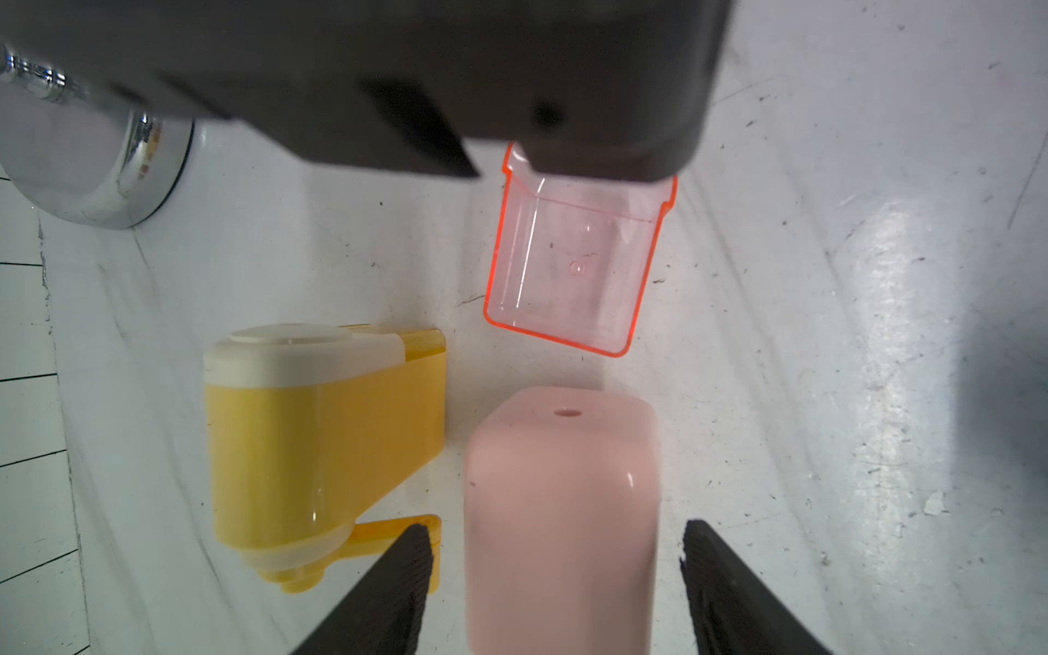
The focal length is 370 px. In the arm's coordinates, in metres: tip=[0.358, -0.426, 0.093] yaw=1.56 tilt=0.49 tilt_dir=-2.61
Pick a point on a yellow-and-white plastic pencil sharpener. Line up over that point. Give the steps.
Yellow-and-white plastic pencil sharpener: pixel (317, 432)
Spot straight below the gripper: (535, 535)
Gap right in the image ~ -0.073 m
Gap up in the image ~ 0.018 m
Image right, in the arm's axes = (cos(yaw), sin(yaw)) = (cos(1.56), sin(1.56)) = (0.011, 1.000)
Image up, in the arm's axes = (-sin(yaw), cos(yaw)) = (-1.000, 0.011)
Move = gap right * image right + gap up * image up = -0.073 * (0.011, 1.000) + 0.018 * (-1.000, 0.011) = (-0.019, -0.073) m
New position = tip + move = (0.358, -0.426) + (-0.019, -0.073) = (0.339, -0.499) m
Length of the move = sqrt((-0.019)**2 + (-0.073)**2) = 0.075 m
Lined up to begin with (within 0.02 m)? 0.075 >= 0.02, so no
